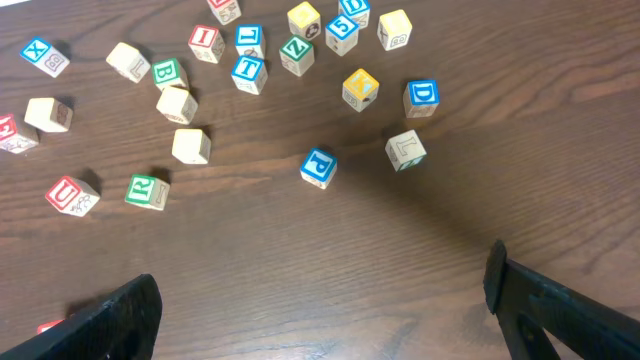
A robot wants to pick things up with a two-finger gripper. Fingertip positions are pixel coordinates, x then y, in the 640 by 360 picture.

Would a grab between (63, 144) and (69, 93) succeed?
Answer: Yes

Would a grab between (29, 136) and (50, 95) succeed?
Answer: No

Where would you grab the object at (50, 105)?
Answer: [[47, 145], [65, 94]]

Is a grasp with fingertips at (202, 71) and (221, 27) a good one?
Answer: Yes

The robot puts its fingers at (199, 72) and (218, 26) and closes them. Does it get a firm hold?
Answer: Yes

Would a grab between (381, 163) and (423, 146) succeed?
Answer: Yes

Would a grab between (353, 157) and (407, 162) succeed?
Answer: No

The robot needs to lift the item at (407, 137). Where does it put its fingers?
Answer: [[374, 165], [430, 145]]

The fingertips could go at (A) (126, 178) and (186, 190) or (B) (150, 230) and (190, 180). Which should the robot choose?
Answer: A

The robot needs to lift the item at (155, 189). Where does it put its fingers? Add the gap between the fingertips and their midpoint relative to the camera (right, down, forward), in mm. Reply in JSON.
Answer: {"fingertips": [[124, 183], [183, 202]], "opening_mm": 75, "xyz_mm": [-183, 16, 361]}

